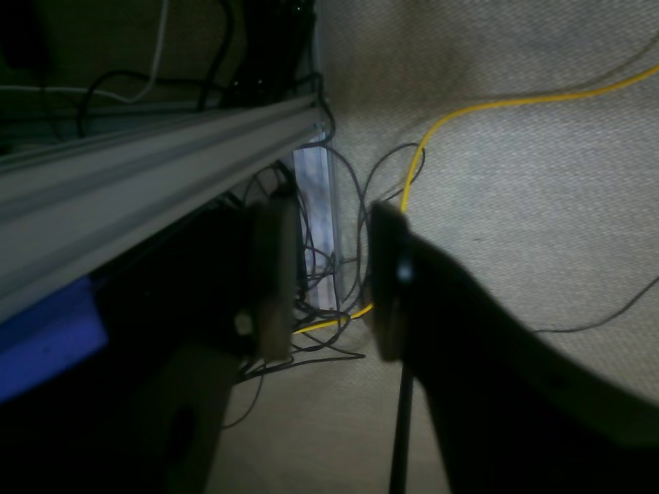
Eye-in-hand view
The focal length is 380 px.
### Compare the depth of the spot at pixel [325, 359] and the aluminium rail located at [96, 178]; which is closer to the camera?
The aluminium rail located at [96, 178].

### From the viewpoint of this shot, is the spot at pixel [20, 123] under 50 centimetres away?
Nope.

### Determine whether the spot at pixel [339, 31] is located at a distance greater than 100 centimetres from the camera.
Nope.

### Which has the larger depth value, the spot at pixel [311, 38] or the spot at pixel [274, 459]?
The spot at pixel [274, 459].

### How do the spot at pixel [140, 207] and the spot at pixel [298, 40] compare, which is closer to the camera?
The spot at pixel [140, 207].

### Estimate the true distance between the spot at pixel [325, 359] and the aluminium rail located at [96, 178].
74 centimetres.

